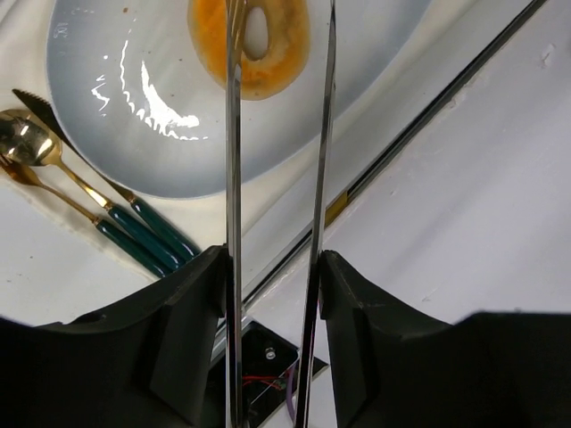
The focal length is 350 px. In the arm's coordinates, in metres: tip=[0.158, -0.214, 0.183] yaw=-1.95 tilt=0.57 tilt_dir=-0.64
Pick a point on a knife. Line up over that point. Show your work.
Knife: at (38, 106)
Where the gripper would land: (250, 181)
Offset right in the image ≈ -0.156 m
Offset up in the image ≈ 0.056 m
Image right, in the arm's axes = (cos(yaw), sin(yaw)) = (cos(-1.95), sin(-1.95)) = (-0.370, -0.929)
Image up, in the arm's axes = (-sin(yaw), cos(yaw)) = (0.929, -0.370)
Move = offset right × image right + offset up × image up = -0.156 × (-0.370, -0.929) + 0.056 × (0.929, -0.370) = (0.110, 0.124) m
New position = tip + move = (0.158, -0.214) + (0.110, 0.124) = (0.268, -0.090) m
Length of the move = √(0.110² + 0.124²) = 0.166 m
Lined up before the move (within 0.02 m)? 0.166 ≥ 0.02, so no
